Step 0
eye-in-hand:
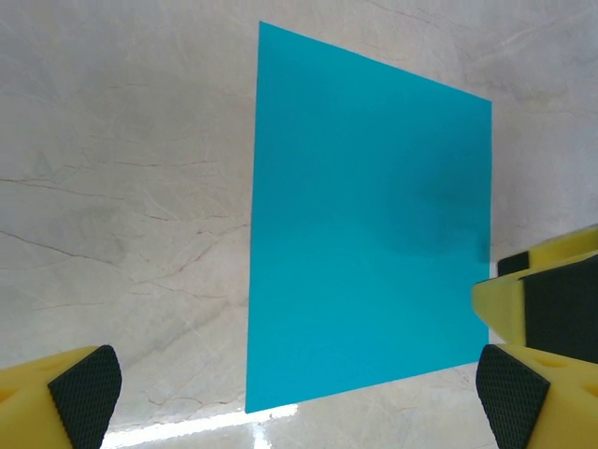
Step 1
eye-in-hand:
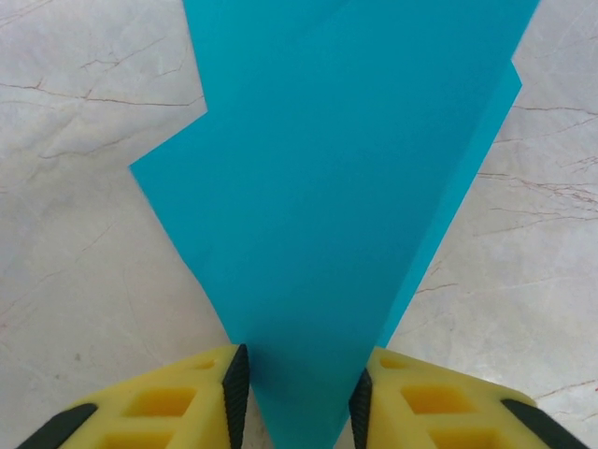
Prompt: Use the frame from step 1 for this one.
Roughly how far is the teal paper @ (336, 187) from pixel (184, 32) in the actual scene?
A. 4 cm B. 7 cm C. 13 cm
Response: B

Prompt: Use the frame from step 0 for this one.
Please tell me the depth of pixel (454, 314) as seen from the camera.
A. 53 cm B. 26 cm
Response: B

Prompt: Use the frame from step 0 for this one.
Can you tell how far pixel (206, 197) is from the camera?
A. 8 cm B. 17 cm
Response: B

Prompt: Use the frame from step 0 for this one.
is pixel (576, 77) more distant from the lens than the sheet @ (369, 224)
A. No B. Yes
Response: B

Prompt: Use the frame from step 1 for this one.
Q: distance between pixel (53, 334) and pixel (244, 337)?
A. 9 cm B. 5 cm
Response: B

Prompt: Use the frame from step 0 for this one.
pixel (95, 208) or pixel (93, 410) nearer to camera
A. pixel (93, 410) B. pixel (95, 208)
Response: A

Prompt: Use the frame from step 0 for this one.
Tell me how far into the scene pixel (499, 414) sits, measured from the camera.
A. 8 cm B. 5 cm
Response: A

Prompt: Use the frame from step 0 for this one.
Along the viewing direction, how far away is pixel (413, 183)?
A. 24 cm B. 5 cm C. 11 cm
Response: A

